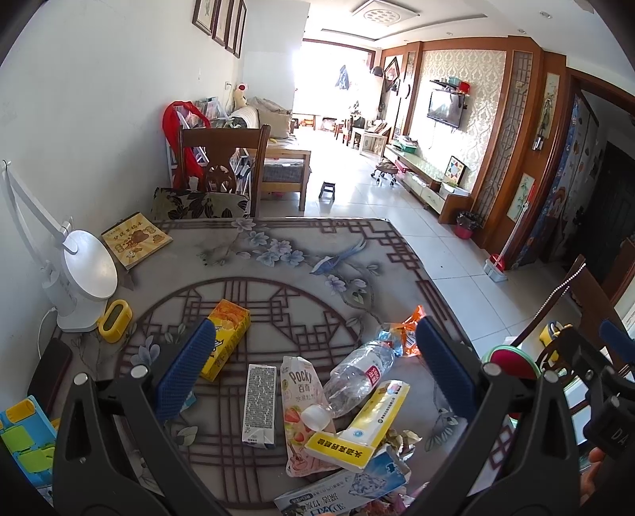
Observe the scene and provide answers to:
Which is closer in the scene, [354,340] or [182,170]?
[354,340]

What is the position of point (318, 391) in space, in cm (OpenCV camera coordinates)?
(0.3, 17.3, 26.0)

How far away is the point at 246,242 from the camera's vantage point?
58.3cm

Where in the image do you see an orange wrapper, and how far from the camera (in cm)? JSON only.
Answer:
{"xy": [407, 334], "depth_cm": 35.4}

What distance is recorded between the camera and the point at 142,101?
61.8 centimetres

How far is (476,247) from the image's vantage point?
217.2 cm

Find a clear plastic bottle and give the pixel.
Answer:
[357,375]

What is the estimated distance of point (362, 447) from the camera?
0.184 meters

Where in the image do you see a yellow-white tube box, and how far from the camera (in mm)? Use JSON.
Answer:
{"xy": [361, 425], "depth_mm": 216}

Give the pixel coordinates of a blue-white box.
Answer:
(349, 488)

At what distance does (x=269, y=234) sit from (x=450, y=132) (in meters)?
3.108

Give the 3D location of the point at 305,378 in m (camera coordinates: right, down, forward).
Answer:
(-0.013, 0.158, 0.270)

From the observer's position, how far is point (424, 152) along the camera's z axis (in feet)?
10.526

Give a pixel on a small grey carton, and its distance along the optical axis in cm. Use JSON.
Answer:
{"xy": [260, 405], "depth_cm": 24.6}

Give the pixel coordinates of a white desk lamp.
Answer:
(79, 278)

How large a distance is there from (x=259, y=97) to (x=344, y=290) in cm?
346.1

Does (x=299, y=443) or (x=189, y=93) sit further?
(x=189, y=93)

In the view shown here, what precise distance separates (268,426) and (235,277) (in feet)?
1.048

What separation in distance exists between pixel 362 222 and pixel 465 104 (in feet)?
9.339

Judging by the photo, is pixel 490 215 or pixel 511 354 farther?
pixel 490 215

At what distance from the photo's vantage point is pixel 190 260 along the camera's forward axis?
504mm

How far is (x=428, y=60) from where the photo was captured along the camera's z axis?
8.676 feet

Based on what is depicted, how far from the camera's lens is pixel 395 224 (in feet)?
7.628
